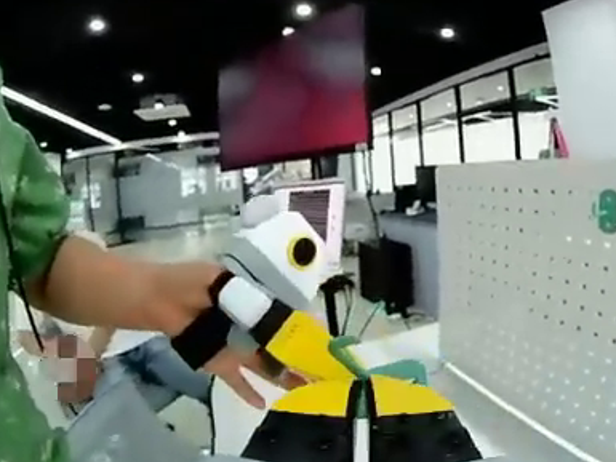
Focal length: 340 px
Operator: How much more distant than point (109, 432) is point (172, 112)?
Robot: ~4.5 metres
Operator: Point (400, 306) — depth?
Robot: ~2.6 metres
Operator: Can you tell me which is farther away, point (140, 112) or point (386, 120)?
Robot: point (386, 120)
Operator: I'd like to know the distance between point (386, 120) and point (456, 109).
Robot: ~1.7 metres
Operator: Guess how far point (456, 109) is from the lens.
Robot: ~4.2 metres
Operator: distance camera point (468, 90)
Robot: ~4.0 metres
